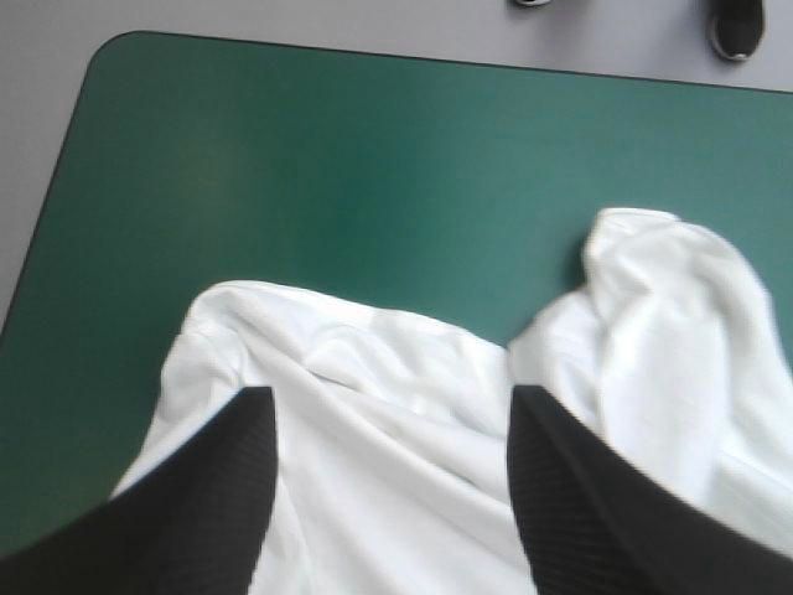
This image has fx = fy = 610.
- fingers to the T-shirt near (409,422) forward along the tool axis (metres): 0.171
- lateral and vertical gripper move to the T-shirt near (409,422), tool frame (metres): right: 0.009, then down: 0.118
